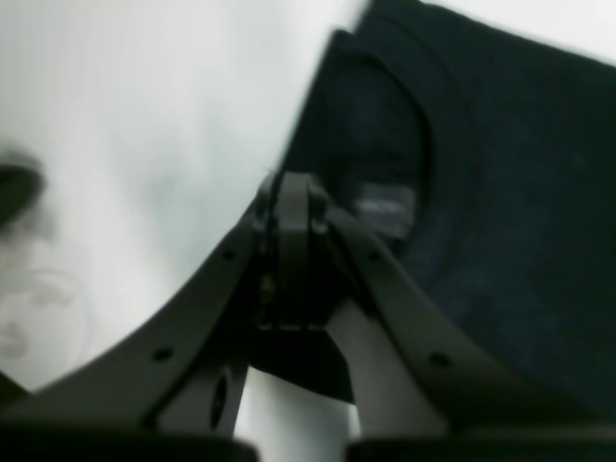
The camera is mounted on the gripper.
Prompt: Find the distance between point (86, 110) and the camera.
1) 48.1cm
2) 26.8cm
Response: 2

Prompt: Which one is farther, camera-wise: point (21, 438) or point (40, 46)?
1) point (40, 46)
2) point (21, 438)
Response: 1

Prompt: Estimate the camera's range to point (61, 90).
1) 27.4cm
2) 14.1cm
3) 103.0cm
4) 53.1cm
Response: 1

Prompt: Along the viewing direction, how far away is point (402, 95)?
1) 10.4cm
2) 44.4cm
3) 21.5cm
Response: 3

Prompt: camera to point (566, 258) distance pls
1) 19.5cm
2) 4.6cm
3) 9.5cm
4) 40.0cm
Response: 1

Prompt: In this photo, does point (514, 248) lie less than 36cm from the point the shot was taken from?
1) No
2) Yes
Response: 2

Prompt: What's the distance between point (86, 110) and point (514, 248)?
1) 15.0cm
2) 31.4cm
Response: 2

